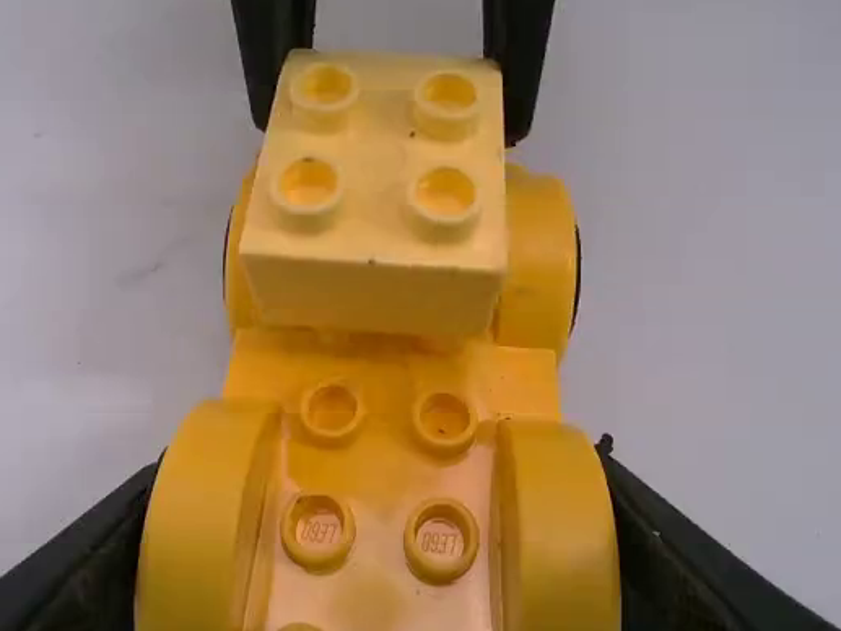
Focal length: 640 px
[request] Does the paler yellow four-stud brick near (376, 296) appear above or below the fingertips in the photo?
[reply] above
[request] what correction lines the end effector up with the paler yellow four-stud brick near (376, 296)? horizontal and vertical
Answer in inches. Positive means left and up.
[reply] +0.0, +1.3
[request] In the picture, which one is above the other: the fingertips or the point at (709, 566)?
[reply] the fingertips
